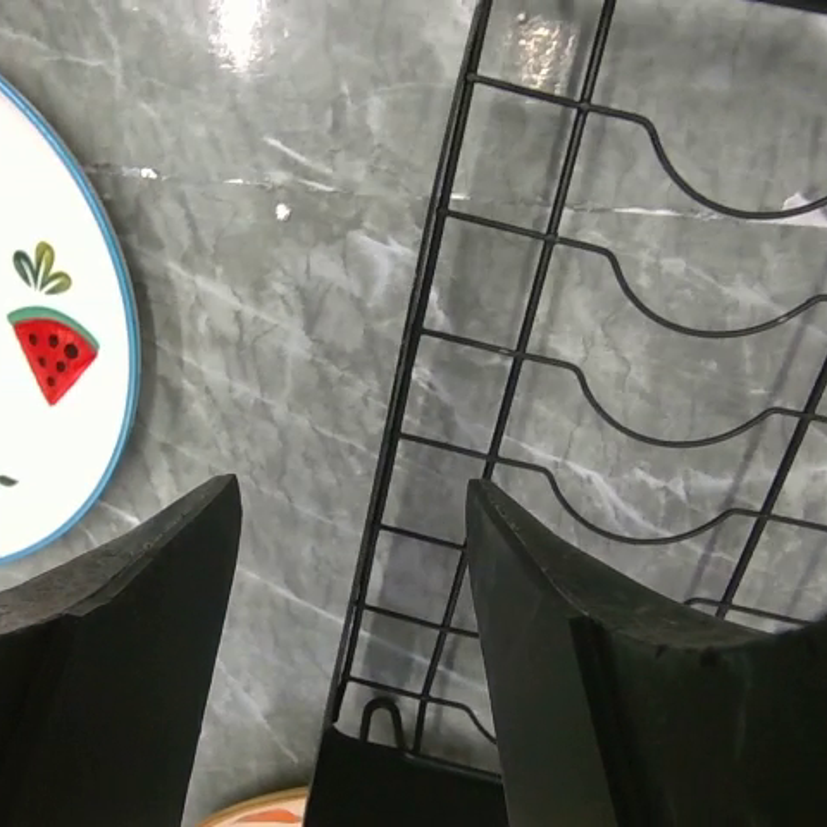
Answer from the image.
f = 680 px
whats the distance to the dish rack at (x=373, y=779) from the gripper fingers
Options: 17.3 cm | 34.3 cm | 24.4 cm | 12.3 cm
17.3 cm
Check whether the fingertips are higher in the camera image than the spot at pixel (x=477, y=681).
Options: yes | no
yes
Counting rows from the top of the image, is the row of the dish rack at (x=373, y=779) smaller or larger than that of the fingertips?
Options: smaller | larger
larger
